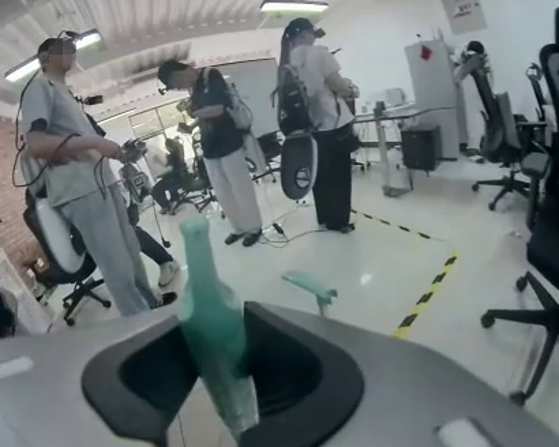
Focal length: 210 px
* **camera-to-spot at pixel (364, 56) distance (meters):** 3.1
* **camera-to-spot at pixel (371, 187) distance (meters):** 2.5
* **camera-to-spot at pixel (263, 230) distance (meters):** 2.1
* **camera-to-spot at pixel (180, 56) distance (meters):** 3.3
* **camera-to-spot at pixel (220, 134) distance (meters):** 1.4
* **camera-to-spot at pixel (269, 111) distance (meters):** 2.3
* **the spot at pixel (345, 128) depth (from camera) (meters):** 1.4
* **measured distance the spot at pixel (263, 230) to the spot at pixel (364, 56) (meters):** 3.6
